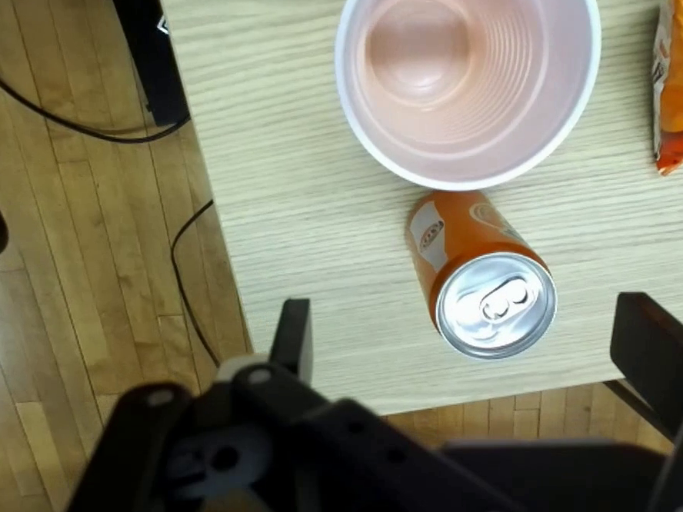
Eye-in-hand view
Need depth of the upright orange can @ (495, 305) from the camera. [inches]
9.1 inches
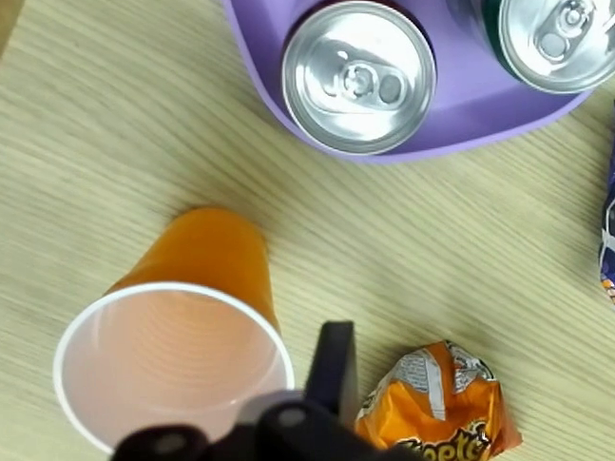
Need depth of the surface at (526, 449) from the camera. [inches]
17.5 inches
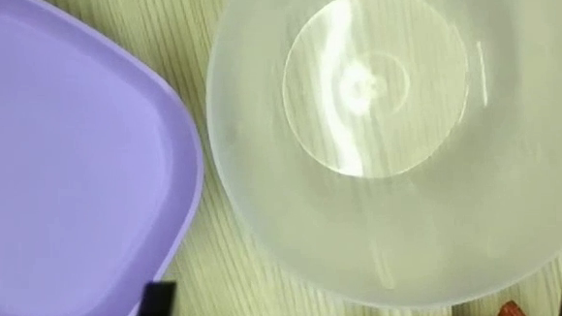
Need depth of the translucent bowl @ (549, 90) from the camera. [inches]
15.6 inches
